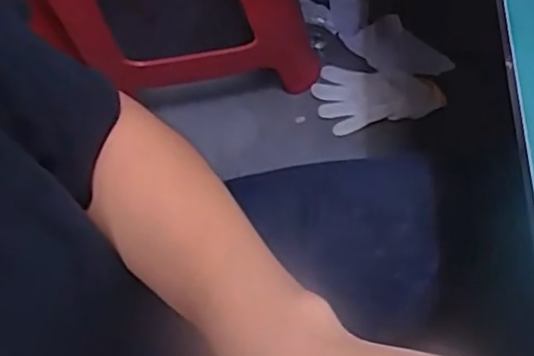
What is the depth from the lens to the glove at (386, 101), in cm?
110.6
